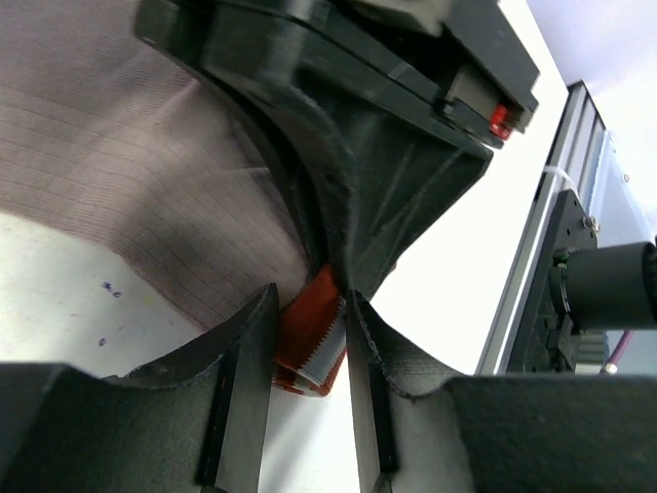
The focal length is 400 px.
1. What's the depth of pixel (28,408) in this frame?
Maybe 32 mm.
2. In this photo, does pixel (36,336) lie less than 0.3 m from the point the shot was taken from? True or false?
true
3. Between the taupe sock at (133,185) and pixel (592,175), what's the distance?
That's roughly 467 mm.
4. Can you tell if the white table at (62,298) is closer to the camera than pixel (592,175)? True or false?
true
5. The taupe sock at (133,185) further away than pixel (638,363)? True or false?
false
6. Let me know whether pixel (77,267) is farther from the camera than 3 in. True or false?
true
